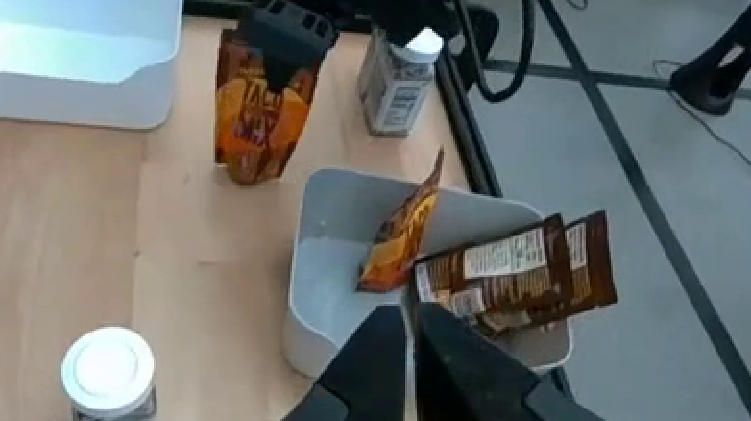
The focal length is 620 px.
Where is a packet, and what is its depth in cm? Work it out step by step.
Position in the image: (260, 116)
Edge pixels: (215, 102), (306, 120)
Size in pixels = √((306 - 215)² + (120 - 102)²) = 93 px
Physical size ≈ 7.3 cm
Distance from the camera = focal length × physical size / size in pixels = 620 × 7.3 / 93 = 48.7 cm
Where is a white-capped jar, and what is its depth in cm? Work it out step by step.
Position in the image: (106, 362)
Edge pixels: (68, 393), (154, 393)
Size in pixels = 154 - 68 = 86 px
Physical size ≈ 4.1 cm
Distance from the camera = focal length × physical size / size in pixels = 620 × 4.1 / 86 = 29.6 cm
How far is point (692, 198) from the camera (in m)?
1.975
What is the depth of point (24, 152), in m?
0.504
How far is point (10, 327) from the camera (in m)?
0.418
